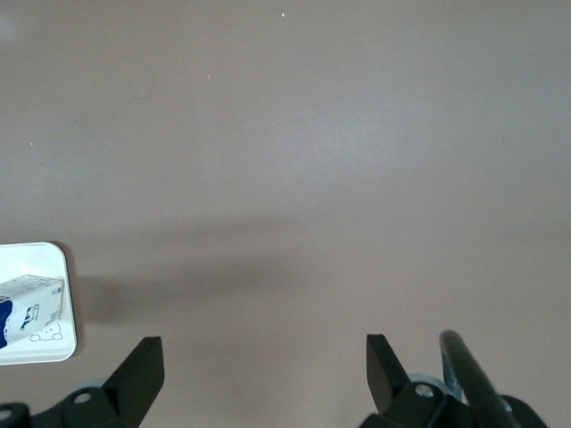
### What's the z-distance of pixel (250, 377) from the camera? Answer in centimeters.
around 63.3 centimeters

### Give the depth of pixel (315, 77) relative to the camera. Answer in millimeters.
around 568 millimeters

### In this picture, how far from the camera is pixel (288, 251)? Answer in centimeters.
around 60.4 centimeters

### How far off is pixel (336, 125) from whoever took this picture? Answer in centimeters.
around 57.7 centimeters

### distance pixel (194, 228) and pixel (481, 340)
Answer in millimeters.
around 551 millimeters

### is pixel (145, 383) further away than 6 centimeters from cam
yes

